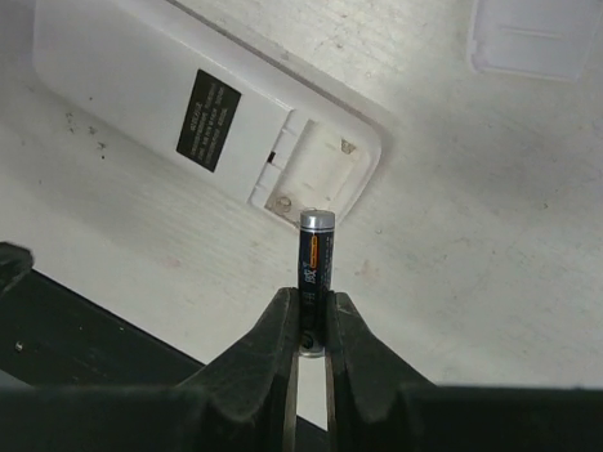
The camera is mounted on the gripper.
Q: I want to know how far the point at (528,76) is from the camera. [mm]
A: 156 mm
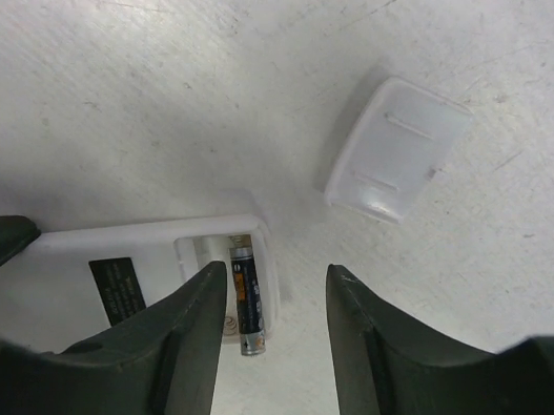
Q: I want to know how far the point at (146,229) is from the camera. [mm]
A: 166 mm
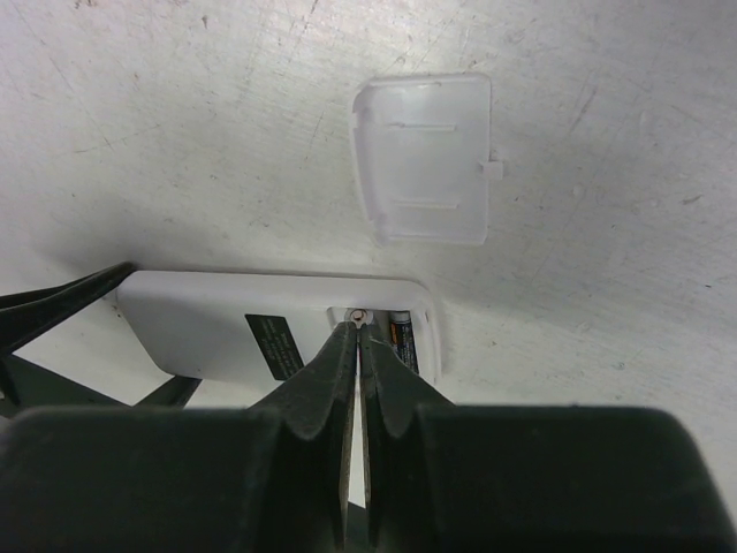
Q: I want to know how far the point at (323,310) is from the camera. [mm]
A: 160 mm
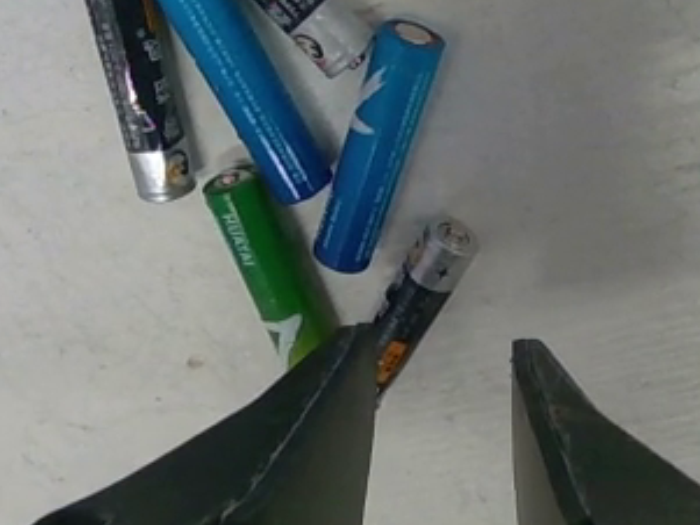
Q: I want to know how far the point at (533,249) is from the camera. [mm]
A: 158 mm
